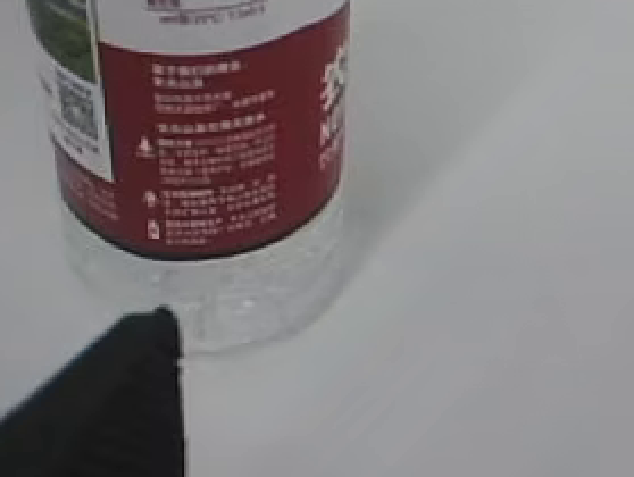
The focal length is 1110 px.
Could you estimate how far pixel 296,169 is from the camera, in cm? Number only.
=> 22.7
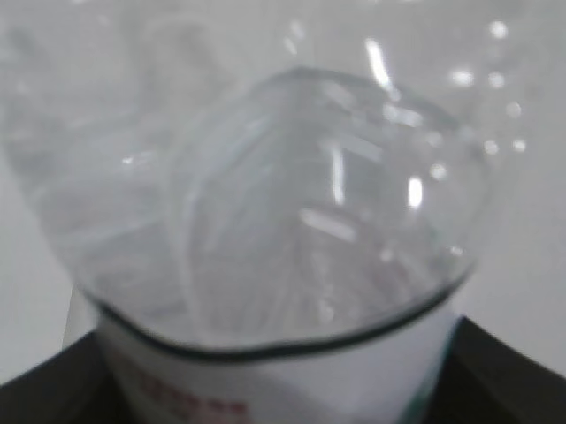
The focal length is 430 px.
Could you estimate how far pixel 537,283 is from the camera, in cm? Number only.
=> 33.5
